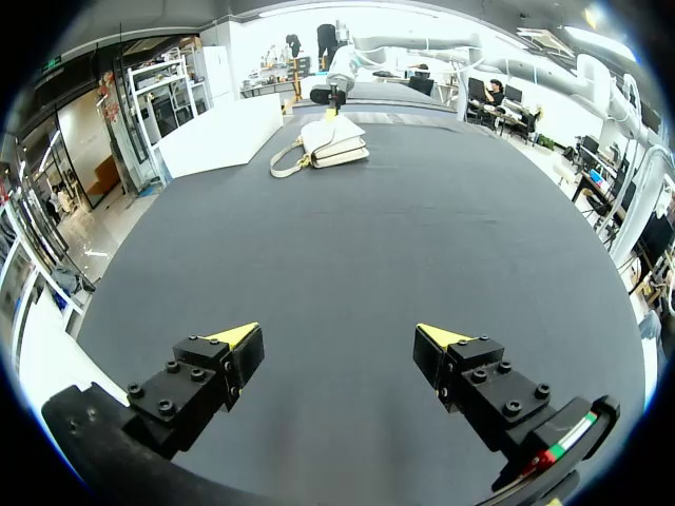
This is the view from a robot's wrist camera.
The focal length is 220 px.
3D dist the point at (446, 306) to the point at (418, 232): 13 cm
nearer to lens (the point at (446, 306) / the point at (384, 228)): the point at (446, 306)
depth at the point at (343, 199): 40 cm
